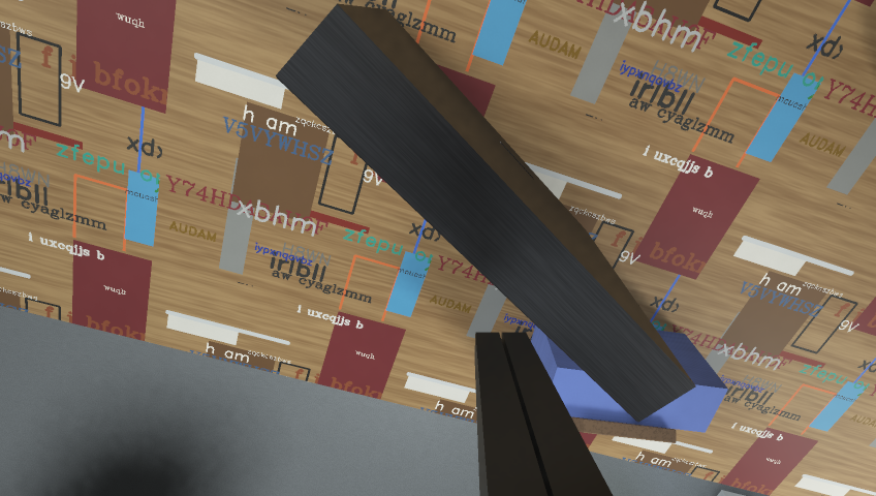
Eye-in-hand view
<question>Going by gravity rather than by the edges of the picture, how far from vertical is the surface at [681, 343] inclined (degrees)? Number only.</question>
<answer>0</answer>
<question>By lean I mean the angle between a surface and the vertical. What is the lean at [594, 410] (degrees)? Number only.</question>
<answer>90</answer>
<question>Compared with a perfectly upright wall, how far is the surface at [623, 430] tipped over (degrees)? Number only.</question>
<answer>49</answer>
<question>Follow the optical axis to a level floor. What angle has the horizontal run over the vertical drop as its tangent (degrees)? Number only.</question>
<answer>25</answer>
